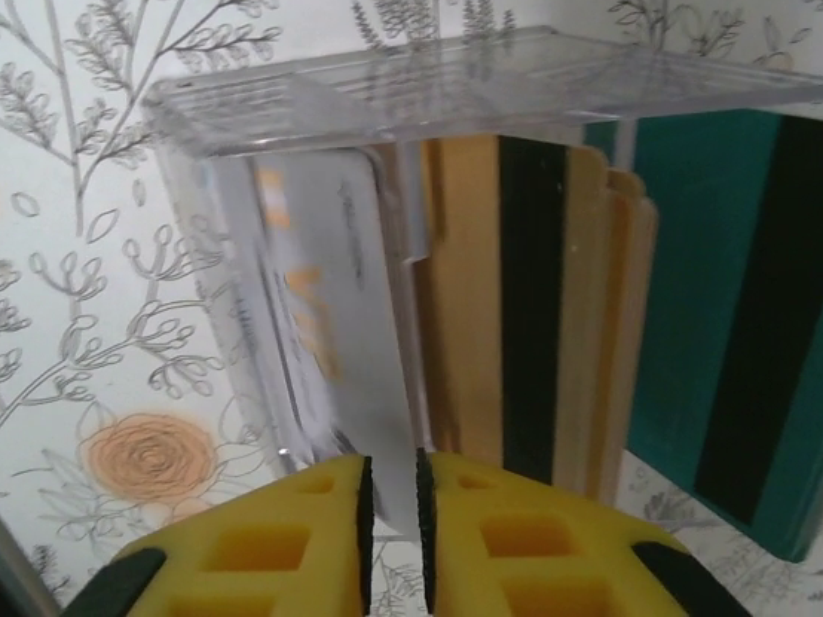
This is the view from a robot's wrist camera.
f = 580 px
Sweeping the gripper from the image's right edge toward its left edge, which object does it meet first, the yellow card @ column 467, row 307 or the pale card @ column 327, row 307? Return JSON.
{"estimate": "the yellow card"}
Which direction, left or right, in the image should the yellow card @ column 467, row 307 be carried to place it onto the pale card @ column 327, row 307? Return JSON.
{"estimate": "left"}
